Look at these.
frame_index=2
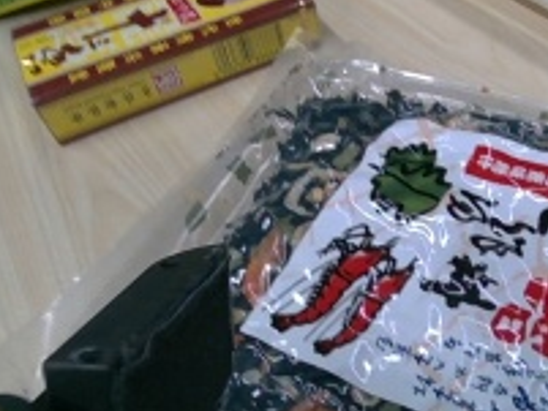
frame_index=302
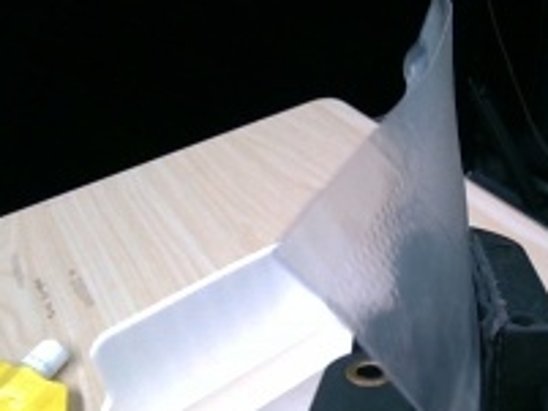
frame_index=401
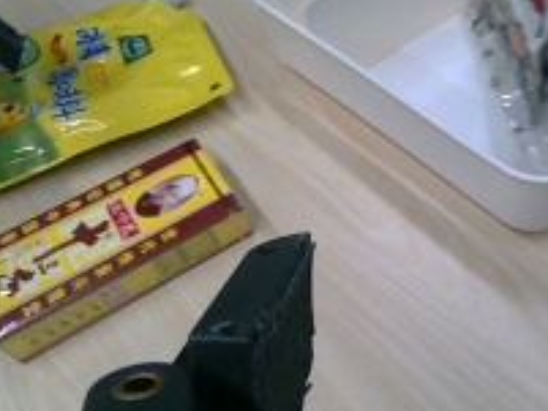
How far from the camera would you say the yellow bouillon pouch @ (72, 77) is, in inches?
15.5 inches
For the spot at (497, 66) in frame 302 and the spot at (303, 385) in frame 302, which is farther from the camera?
The spot at (497, 66) in frame 302
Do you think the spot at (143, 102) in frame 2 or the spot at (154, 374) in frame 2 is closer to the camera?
The spot at (154, 374) in frame 2
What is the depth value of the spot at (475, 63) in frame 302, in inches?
54.3 inches
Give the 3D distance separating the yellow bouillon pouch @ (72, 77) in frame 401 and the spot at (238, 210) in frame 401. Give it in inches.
6.5 inches
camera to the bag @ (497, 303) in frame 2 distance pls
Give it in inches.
6.1 inches
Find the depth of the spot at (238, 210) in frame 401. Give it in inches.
11.6 inches
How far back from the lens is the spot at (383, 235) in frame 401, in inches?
11.3 inches
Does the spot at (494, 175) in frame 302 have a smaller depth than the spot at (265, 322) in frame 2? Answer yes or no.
No
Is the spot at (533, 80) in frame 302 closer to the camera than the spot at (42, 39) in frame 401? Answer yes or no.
No
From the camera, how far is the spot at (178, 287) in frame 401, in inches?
11.8 inches
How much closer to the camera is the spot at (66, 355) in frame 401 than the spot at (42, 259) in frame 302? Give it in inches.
9.0 inches
